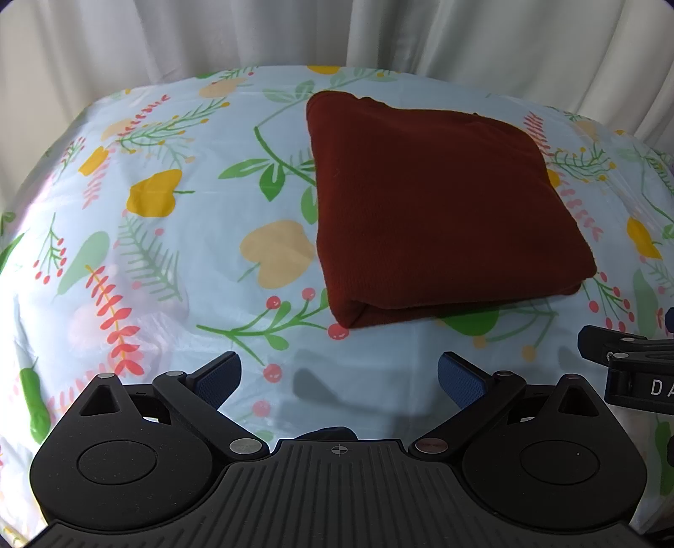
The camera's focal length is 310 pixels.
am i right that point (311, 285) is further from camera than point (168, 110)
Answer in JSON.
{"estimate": false}

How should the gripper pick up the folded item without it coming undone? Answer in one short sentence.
Grip all the layers together at the folded edge and lift slowly, keeping it level.

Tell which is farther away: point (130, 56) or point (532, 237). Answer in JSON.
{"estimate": "point (130, 56)"}

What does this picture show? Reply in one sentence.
A folded dark red cloth item lies on a pale cover printed with leaves and berries, with a black gripper in the foreground and a whitish curtain behind.

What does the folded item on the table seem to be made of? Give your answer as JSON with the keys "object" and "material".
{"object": "folded dark red item", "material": "soft fabric, possibly knit"}

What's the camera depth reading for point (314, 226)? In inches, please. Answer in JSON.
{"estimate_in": 10.6}

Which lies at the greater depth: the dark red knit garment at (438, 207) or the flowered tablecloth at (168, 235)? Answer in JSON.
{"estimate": "flowered tablecloth"}

